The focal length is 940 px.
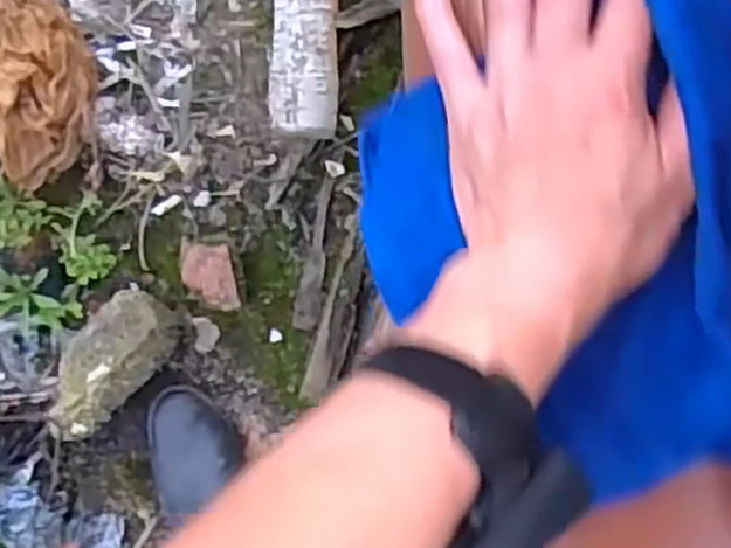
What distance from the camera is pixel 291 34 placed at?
0.893 m

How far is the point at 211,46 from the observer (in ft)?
3.124

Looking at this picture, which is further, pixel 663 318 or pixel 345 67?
pixel 345 67

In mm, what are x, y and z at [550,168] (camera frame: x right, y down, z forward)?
(73, -42, 369)

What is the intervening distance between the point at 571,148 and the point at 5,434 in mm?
820

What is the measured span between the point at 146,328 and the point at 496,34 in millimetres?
657

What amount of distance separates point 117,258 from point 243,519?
73.4cm

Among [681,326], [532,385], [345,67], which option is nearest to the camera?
[532,385]

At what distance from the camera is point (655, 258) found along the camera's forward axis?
0.374 metres

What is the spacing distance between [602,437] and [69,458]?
74.9 centimetres

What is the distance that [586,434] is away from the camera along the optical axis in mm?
413

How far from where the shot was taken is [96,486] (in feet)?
3.404

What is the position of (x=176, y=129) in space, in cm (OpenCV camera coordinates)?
(-19.1, -14.6, 93.8)

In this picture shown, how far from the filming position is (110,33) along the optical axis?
0.919 meters

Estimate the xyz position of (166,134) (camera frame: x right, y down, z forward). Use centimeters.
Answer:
(-20.2, -14.1, 94.2)

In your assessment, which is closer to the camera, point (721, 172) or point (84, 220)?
point (721, 172)

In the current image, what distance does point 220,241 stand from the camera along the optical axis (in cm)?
93.7

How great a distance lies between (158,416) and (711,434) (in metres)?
0.720

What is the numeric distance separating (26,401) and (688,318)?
0.824m

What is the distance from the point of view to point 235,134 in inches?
37.84

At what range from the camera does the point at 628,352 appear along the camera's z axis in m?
0.398

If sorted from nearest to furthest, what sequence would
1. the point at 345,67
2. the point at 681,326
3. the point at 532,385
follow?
the point at 532,385, the point at 681,326, the point at 345,67

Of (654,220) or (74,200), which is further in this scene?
(74,200)
